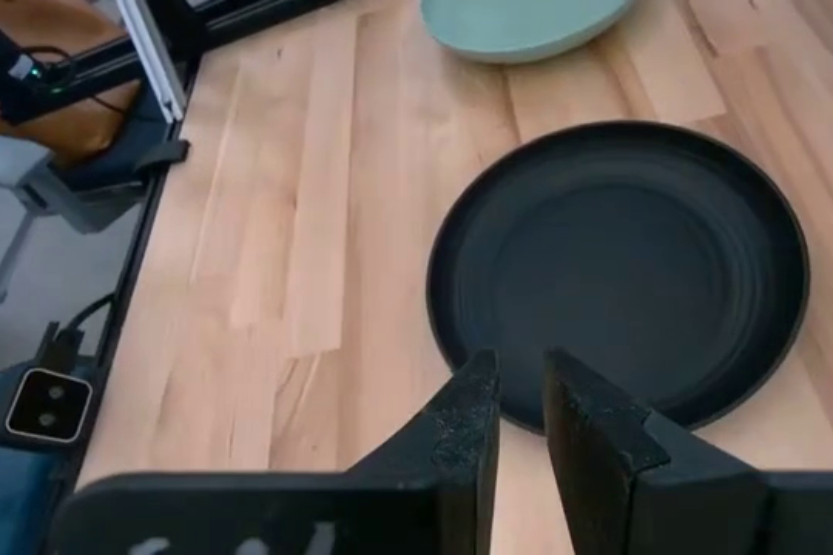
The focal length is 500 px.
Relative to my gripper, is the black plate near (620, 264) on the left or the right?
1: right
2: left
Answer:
1
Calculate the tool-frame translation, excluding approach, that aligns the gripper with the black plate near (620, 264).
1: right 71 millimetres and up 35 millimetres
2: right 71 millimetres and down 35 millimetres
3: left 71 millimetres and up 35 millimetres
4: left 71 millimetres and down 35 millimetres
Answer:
2
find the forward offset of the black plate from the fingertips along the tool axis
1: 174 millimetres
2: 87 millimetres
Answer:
1
